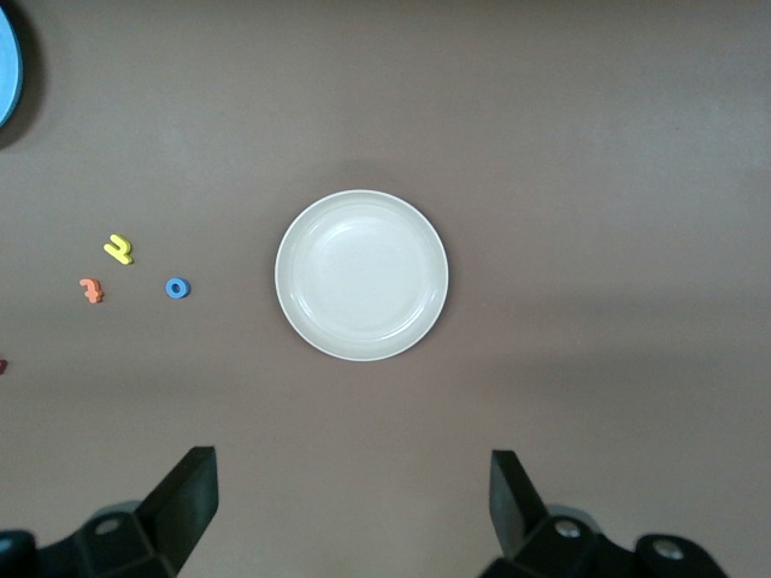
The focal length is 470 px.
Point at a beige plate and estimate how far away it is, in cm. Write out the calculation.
Position in the image: (363, 275)
Edge pixels: (274, 275), (449, 275)
Apparent span = 449 - 274 = 175 px
Actual span ≈ 20.2 cm
Depth = focal length × actual span / apparent span = 470 × 20.2 / 175 = 54.3 cm
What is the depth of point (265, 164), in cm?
53.9
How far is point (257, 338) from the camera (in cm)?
57.8
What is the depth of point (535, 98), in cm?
51.6
